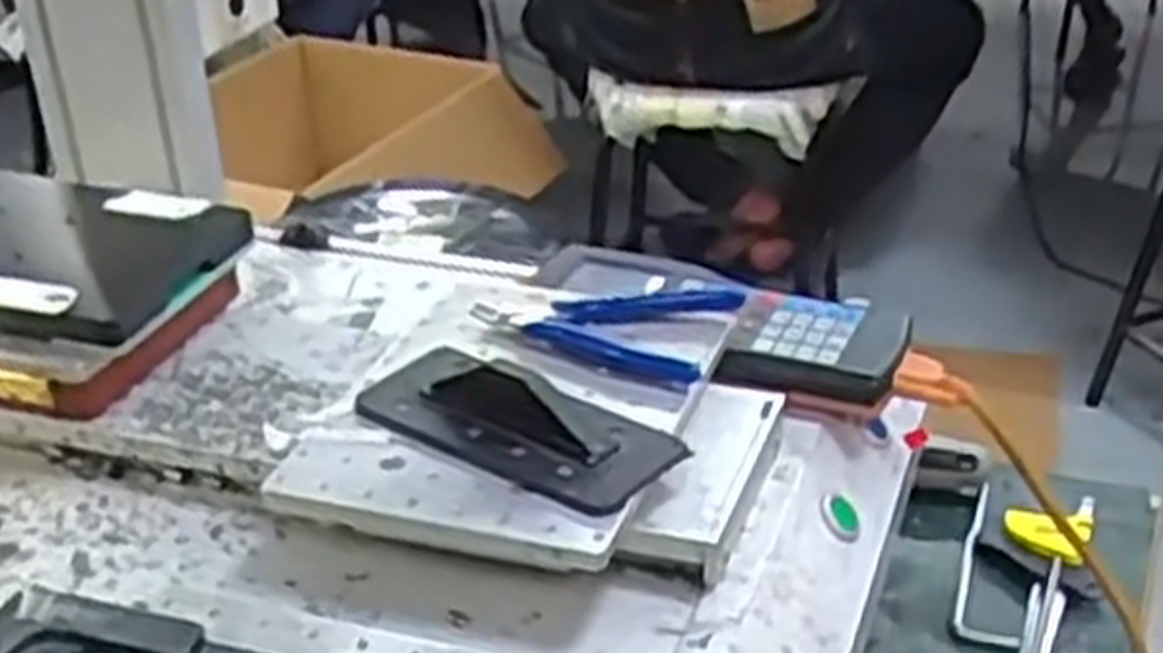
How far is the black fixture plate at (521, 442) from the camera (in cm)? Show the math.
Edges: (355, 401), (690, 453)
True size ~ 14.6 cm
Size in the image = sqrt((690 - 355)**2 + (453 - 401)**2) = 339 px
Focal length ~ 1480 px
Depth = focal length * true size / size in the image = 1480 * 14.6 / 339 = 63.7 cm
